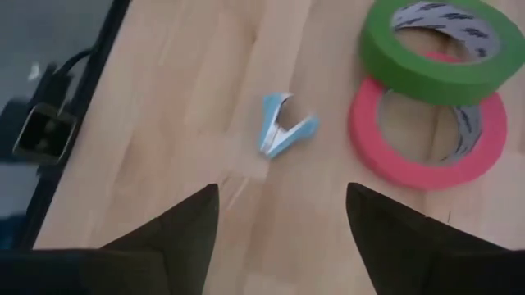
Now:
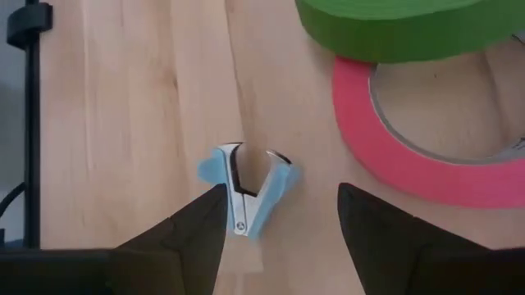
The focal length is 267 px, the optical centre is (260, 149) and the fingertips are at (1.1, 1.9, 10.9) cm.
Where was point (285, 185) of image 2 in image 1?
[312, 131]
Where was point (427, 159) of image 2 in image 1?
[396, 153]
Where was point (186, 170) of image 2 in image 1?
[237, 99]
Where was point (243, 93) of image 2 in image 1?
[296, 65]
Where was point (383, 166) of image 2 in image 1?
[370, 146]
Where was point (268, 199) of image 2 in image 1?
[295, 136]
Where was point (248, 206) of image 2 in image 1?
[278, 135]
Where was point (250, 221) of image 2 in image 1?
[274, 146]
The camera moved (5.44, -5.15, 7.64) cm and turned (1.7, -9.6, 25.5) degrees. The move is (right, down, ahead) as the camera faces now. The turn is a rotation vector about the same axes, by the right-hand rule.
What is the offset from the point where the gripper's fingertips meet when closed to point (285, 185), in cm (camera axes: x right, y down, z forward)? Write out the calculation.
In image 1: (312, 131)
Lens distortion: small
With the camera's turn undone = (312, 131) rotated by (-1.7, 9.6, -25.5) degrees = (347, 107)
Shift in y = 107 − 185 = -78 px
Pixels from centre = 107 − 149 = -42 px
Depth = (focal length × move down − pixels from centre × move ahead) ÷ shift = (267 × (-5.15) − (-42) × 7.64) ÷ (-78) = (-1375.05 − (-320.88)) ÷ (-78) = -1054.17 ÷ (-78) = 13.5 cm
Right of the camera = (x − centre x) × depth ÷ focal length = (285 − 260) × 13.5 ÷ 267 = 1.3 cm
Down from the camera = (y − centre y) × depth ÷ focal length = (185 − 149) × 13.5 ÷ 267 = 1.8 cm
Offset = (right, down, depth) − fingertips = (1.3, 1.8, 13.5) − (1.1, 1.9, 10.9) = (0.2, -0.1, 2.6) cm
Between the fingers? no
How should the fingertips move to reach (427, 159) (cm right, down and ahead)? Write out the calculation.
In image 1: (396, 153)
Lens distortion: small
With the camera's turn undone = (396, 153) rotated by (-1.7, 9.6, -25.5) degrees = (445, 86)
Shift in y = 86 − 159 = -73 px
Pixels from centre = 86 − 149 = -63 px
Depth = (focal length × move down − pixels from centre × move ahead) ÷ shift = (267 × (-5.15) − (-63) × 7.64) ÷ (-73) = (-1375.05 − (-481.32)) ÷ (-73) = -893.73 ÷ (-73) = 12.2 cm
Right of the camera = (x − centre x) × depth ÷ focal length = (427 − 260) × 12.2 ÷ 267 = 7.6 cm
Down from the camera = (y − centre y) × depth ÷ focal length = (159 − 149) × 12.2 ÷ 267 = 0.5 cm
Offset = (right, down, depth) − fingertips = (7.6, 0.5, 12.2) − (1.1, 1.9, 10.9) = (6.5, -1.4, 1.3) cm
Between the fingers? no
